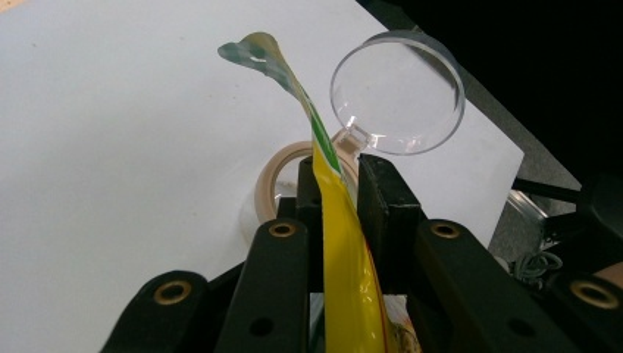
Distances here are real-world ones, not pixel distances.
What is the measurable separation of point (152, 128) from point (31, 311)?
6.16 inches

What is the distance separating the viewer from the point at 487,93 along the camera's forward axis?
1386mm

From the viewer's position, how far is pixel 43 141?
248mm

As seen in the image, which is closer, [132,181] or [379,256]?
[379,256]

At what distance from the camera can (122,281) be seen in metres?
0.238

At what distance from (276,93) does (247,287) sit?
29.9cm

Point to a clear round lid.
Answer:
(397, 91)

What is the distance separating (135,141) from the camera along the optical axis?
273 mm

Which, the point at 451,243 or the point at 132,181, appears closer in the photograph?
the point at 451,243

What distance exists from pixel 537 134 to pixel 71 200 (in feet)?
4.864

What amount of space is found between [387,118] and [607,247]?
35.4cm

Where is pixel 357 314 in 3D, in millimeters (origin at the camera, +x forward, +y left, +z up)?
(72, -10, -31)

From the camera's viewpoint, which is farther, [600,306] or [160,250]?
[160,250]

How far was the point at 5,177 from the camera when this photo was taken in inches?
9.16

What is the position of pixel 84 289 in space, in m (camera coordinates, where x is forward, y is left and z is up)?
(0.228, 0.164, -0.081)

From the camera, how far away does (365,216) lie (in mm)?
95

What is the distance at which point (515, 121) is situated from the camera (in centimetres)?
140.6

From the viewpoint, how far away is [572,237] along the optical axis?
0.433 m
